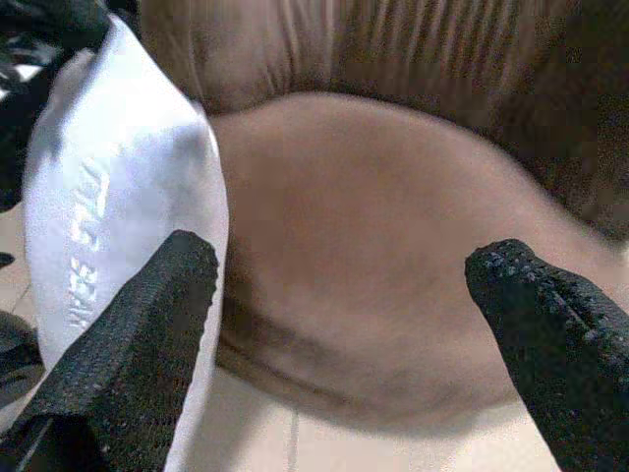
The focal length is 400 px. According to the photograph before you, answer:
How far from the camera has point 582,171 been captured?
61.3 cm

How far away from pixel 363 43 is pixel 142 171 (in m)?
0.578

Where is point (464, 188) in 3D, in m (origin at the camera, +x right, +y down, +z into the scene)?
(0.220, -0.063, 0.584)

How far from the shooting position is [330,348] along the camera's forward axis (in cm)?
45.5

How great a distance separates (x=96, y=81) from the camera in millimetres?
271

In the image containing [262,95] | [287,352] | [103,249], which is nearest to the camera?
[103,249]

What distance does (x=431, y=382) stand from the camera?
47.5 cm

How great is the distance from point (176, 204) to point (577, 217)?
61.8 cm

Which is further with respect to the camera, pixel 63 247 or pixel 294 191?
pixel 294 191

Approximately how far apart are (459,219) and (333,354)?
23.9 centimetres

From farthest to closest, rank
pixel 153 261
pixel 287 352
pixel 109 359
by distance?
pixel 287 352 → pixel 153 261 → pixel 109 359

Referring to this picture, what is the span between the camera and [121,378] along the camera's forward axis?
6.2 centimetres

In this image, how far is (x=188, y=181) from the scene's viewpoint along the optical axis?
0.892 feet

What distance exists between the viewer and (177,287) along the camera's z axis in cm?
8.2

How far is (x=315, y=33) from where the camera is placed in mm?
700

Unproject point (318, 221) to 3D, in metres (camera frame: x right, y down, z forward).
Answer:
(0.007, -0.012, 0.487)

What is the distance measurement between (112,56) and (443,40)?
60.0 centimetres

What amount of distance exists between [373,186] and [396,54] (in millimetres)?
323

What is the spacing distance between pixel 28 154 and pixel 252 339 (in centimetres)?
31.0

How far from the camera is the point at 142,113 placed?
261mm

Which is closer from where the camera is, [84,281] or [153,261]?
[153,261]

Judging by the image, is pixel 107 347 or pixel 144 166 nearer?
pixel 107 347

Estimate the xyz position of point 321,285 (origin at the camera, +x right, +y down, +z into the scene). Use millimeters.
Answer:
(9, 60, 450)
